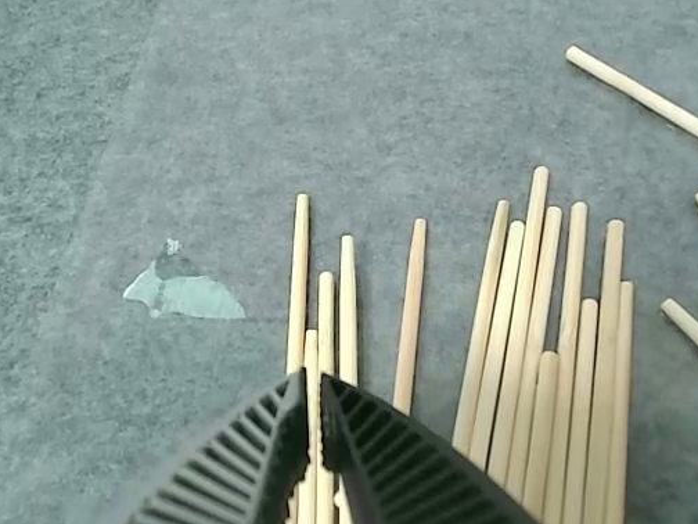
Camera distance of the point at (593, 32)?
roughly 27.2 centimeters
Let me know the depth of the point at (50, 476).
roughly 20.8 centimeters
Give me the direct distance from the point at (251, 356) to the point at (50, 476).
roughly 7.6 centimeters
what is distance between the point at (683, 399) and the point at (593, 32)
roughly 16.2 centimeters
